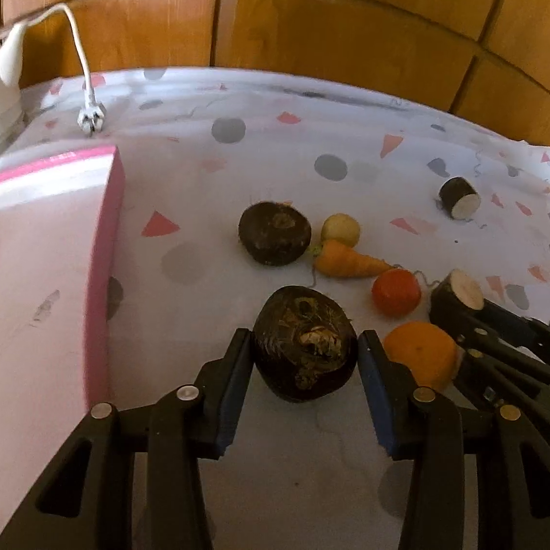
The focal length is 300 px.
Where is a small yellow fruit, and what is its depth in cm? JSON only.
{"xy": [340, 227], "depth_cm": 18.7}
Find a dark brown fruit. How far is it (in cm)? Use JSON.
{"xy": [305, 345], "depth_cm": 10.3}
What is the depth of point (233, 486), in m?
0.09
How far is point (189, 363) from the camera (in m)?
0.13
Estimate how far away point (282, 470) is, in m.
0.10
